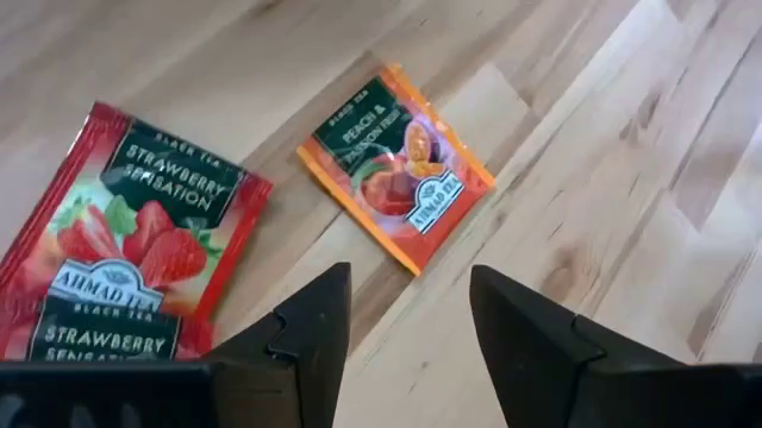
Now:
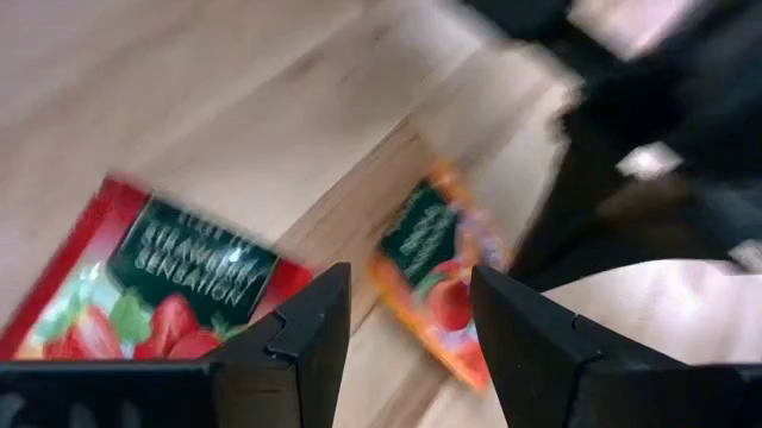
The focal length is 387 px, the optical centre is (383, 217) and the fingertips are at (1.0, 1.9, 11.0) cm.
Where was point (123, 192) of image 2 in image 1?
[110, 116]
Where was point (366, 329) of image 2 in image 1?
[328, 234]
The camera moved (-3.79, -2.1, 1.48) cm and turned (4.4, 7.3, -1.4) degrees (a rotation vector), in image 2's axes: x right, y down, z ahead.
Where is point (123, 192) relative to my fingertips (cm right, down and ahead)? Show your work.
Match in image 1: (110, 116)
Lens distortion: small
With the camera's turn undone = (110, 116) rotated by (-4.4, -7.3, 1.4) degrees = (37, 130)
Parallax in x = 37 - 123 = -86 px
Pixels from centre = 37 - 383 = -346 px
Depth = (focal length * move right - pixels from centre * move ahead) / parallax = (387 * (-3.79) - (-346) * 1.48) / (-86) = (-1466.73 - (-512.08)) / (-86) = -954.65 / (-86) = 11.1 cm
Right of the camera = (x - centre x) * depth / focal length = (123 - 383) * 11.1 / 387 = -7.5 cm
Down from the camera = (y - centre y) * depth / focal length = (192 - 217) * 11.1 / 387 = -0.7 cm
From the fingertips = (right, down, depth) - fingertips = (-7.5, -0.7, 11.1) - (1.0, 1.9, 11.0) = (-8.5, -2.6, 0.1) cm
Between the fingers? no
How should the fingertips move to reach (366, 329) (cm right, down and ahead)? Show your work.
Match in image 1: (328, 234)
Lens distortion: small
With the camera's turn undone = (328, 234) rotated by (-4.4, -7.3, 1.4) degrees = (275, 263)
Parallax in x = 275 - 366 = -91 px
Pixels from centre = 275 - 383 = -108 px
Depth = (focal length * move right - pixels from centre * move ahead) / parallax = (387 * (-3.79) - (-108) * 1.48) / (-91) = (-1466.73 - (-159.84)) / (-91) = -1306.89 / (-91) = 14.4 cm
Right of the camera = (x - centre x) * depth / focal length = (366 - 383) * 14.4 / 387 = -0.6 cm
Down from the camera = (y - centre y) * depth / focal length = (329 - 217) * 14.4 / 387 = 4.2 cm
From the fingertips = (right, down, depth) - fingertips = (-0.6, 4.2, 14.4) - (1.0, 1.9, 11.0) = (-1.6, 2.3, 3.4) cm
Between the fingers? no
